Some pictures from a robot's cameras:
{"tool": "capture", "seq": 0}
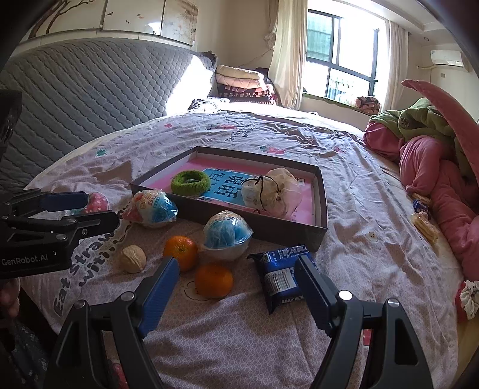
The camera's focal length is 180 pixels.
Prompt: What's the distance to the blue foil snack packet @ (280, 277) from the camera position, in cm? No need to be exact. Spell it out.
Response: Sixteen centimetres.

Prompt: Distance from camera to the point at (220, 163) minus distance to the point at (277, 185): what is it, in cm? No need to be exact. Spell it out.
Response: Sixteen centimetres.

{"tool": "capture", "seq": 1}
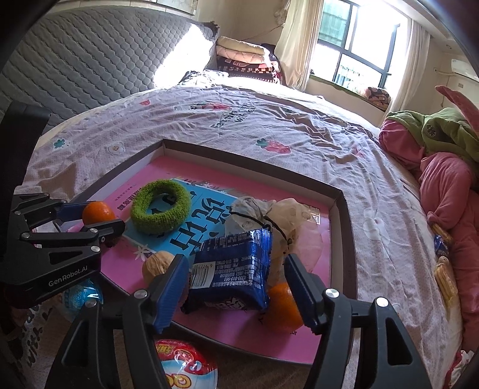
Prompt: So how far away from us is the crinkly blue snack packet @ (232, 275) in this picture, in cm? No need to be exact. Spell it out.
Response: Twelve centimetres.

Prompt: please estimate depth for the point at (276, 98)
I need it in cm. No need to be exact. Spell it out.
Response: Sixty-seven centimetres.

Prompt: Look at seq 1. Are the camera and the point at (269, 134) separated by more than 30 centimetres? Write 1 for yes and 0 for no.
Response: 1

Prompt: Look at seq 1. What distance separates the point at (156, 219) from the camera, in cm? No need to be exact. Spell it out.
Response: Seventeen centimetres.

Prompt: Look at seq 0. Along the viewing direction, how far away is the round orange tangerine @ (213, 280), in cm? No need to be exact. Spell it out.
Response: Sixteen centimetres.

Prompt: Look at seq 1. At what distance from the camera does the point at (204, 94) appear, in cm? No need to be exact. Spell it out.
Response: Fifty-nine centimetres.

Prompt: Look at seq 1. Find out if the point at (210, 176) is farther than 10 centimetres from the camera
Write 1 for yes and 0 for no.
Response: 1

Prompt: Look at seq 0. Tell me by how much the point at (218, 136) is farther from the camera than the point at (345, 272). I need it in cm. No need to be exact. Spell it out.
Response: Thirty-nine centimetres.

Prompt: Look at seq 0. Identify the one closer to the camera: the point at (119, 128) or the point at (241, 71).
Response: The point at (119, 128).

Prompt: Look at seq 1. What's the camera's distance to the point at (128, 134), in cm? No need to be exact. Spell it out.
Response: Thirty-two centimetres.

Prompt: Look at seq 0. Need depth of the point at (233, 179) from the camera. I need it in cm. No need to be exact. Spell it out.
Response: Thirty-five centimetres.

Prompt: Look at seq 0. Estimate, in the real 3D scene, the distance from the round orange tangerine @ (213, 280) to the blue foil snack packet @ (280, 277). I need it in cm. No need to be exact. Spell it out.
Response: Six centimetres.

